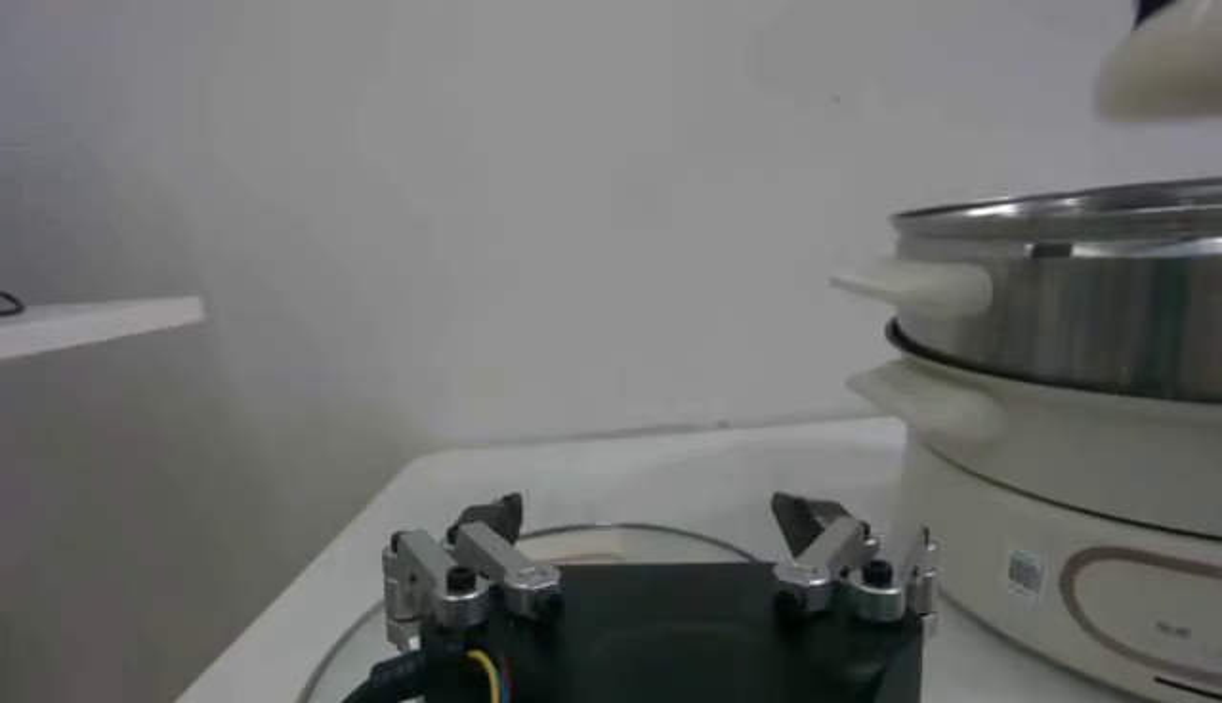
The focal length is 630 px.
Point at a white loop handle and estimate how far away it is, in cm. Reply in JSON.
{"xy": [944, 409], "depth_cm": 30.6}
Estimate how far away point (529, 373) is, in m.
0.693
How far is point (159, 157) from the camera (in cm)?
65.8
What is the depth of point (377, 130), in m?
0.641
